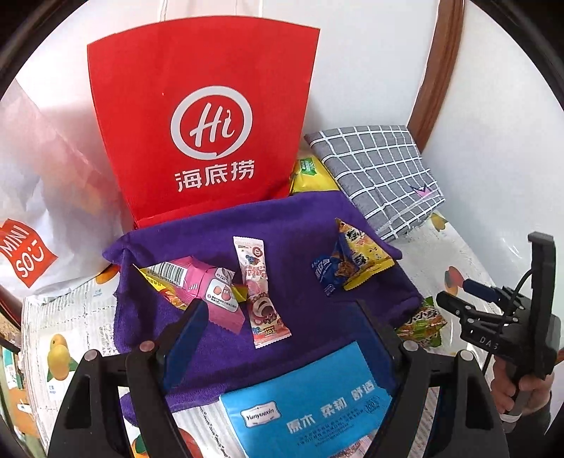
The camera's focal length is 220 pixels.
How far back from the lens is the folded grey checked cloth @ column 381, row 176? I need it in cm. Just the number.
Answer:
37.1
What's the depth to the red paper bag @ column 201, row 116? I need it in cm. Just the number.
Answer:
17.1
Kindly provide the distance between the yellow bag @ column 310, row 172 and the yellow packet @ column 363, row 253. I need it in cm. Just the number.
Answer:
16.1
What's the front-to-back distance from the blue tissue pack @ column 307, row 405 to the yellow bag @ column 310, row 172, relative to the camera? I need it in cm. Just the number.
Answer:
20.5
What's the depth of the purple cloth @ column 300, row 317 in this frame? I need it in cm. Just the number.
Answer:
23.2
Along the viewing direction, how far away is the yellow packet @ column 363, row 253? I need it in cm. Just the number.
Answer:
25.0
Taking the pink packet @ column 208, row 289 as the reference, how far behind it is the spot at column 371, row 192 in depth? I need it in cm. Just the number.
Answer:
16.0
